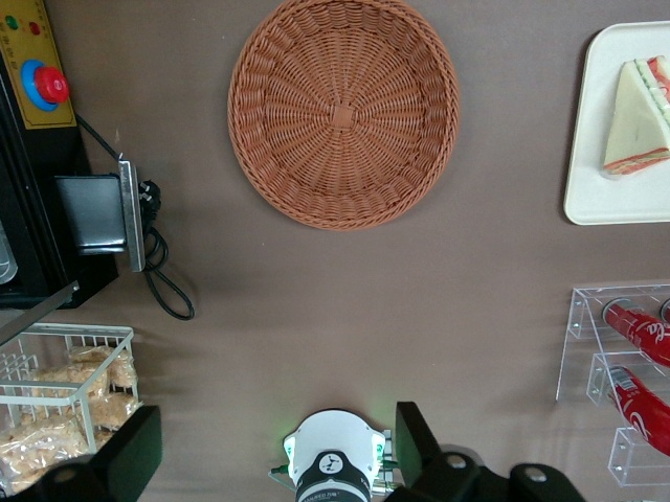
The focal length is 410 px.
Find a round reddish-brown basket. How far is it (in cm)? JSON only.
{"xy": [343, 111], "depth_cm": 55.0}
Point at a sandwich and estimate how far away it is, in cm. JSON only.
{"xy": [637, 104], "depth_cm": 53.2}
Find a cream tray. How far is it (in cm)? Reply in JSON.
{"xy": [627, 199], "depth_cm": 59.2}
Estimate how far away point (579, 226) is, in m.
0.610
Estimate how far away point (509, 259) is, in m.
0.630
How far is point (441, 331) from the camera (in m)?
0.675
